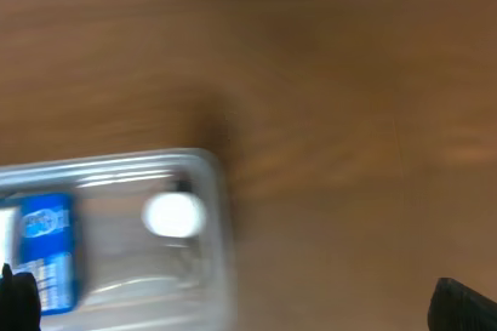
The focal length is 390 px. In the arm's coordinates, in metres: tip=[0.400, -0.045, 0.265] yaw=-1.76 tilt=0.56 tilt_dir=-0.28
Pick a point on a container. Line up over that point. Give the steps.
Container: at (209, 264)
Spot straight below the gripper: (218, 237)
Error right in the picture ≈ -0.008 m
Error up in the picture ≈ -0.026 m
Picture right, in the arm's axes = (cos(yaw), sin(yaw)) = (cos(-1.76), sin(-1.76)) = (-0.188, -0.982)
Picture up, in the arm's axes = (-sin(yaw), cos(yaw)) = (0.982, -0.188)
Move = error right · picture right + error up · picture up = -0.008 · (-0.188, -0.982) + (-0.026) · (0.982, -0.188) = (-0.024, 0.013) m
New position = tip + move = (0.400, -0.045) + (-0.024, 0.013) = (0.376, -0.032) m
Length of the move = √((-0.024)² + 0.013²) = 0.027 m
Lined up to begin with (within 0.02 m)? 0.027 ≥ 0.02, so no
